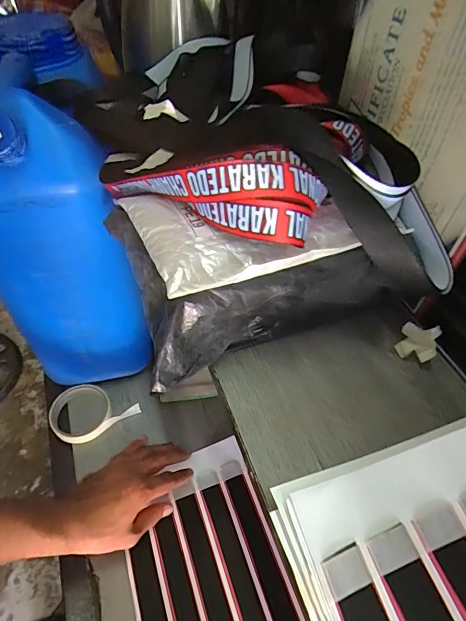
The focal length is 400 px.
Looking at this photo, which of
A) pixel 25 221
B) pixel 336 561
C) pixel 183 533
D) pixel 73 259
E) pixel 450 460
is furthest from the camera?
pixel 183 533

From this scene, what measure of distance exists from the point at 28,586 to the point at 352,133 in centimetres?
138.2

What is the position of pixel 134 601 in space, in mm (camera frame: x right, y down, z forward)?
(-114, 335, 461)

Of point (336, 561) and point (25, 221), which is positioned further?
point (25, 221)

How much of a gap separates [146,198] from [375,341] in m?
0.245

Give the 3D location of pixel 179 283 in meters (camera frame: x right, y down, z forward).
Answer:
(-0.035, -0.018, 0.263)

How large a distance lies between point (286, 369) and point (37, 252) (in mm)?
293

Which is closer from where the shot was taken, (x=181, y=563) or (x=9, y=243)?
(x=9, y=243)

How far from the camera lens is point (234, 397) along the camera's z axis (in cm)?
32.3

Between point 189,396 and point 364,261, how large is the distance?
384 millimetres

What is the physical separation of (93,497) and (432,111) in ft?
1.654

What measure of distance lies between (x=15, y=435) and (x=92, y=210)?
130.1 centimetres

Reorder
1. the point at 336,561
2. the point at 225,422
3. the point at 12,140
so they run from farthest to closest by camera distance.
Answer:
the point at 225,422 → the point at 12,140 → the point at 336,561

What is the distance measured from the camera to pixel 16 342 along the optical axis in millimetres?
1668

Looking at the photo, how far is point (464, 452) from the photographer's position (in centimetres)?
26.9

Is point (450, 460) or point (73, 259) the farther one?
point (73, 259)

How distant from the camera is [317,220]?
1.011ft

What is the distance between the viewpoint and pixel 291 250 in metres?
0.292

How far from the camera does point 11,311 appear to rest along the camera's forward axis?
0.496m

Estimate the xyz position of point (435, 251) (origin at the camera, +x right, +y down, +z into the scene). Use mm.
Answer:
(173, -50, 342)

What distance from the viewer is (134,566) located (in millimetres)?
475

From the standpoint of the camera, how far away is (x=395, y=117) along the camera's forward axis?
0.366 metres

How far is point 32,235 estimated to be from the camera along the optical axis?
0.414 meters
